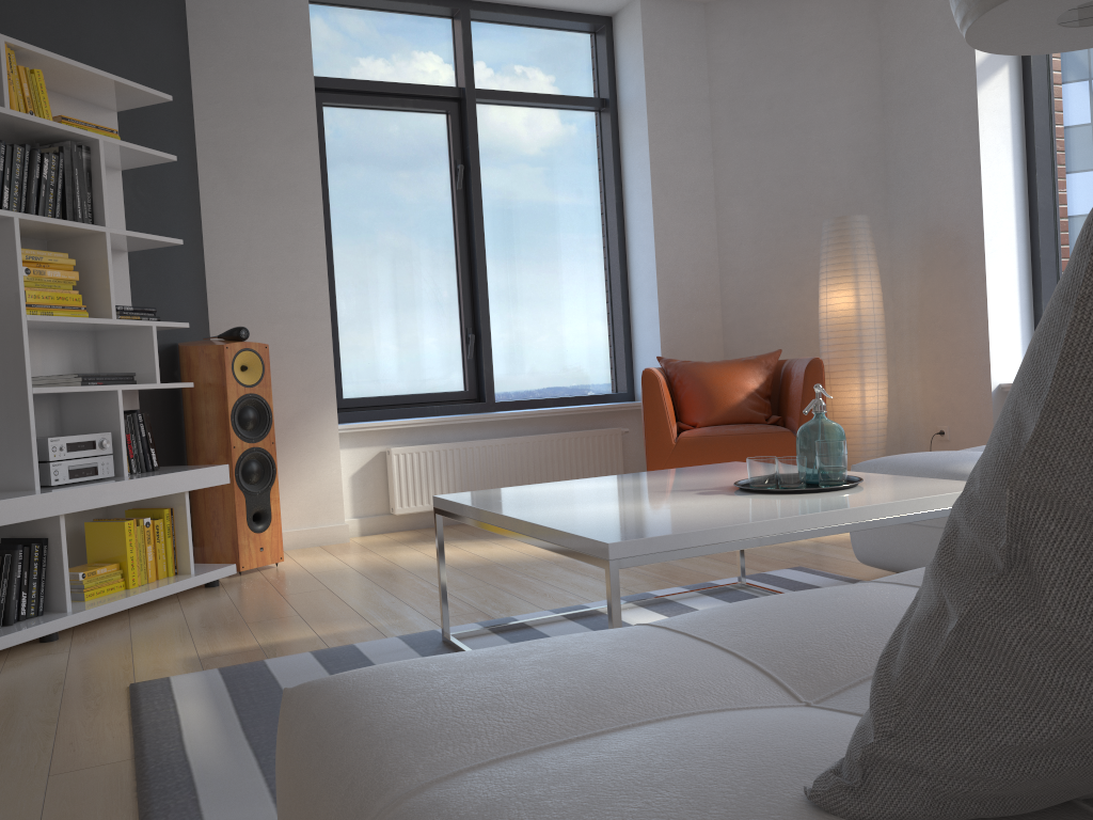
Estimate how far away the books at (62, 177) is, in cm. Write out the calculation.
Edges: (69, 140), (69, 221)
Physical size ≈ 30.3 cm
Size in the image = 221 - 140 = 81 px
Focal length ≈ 950 px
Depth = focal length × physical size / size in the image = 950 × 30.3 / 81 = 355.4 cm
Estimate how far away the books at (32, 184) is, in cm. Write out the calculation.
Edges: (34, 146), (29, 213)
Physical size ≈ 23.8 cm
Size in the image = √((34 - 29)² + (213 - 146)²) = 67 px
Depth = focal length × physical size / size in the image = 950 × 23.8 / 67 = 337.5 cm
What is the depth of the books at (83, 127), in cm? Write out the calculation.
Edges: (52, 117), (118, 134)
Physical size ≈ 26.3 cm
Size in the image = √((118 - 52)² + (134 - 117)²) = 68 px
Depth = focal length × physical size / size in the image = 950 × 26.3 / 68 = 367.4 cm
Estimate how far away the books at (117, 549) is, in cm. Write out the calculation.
Edges: (127, 518), (127, 589)
Physical size ≈ 27.2 cm
Size in the image = 589 - 518 = 71 px
Depth = focal length × physical size / size in the image = 950 × 27.2 / 71 = 363.9 cm
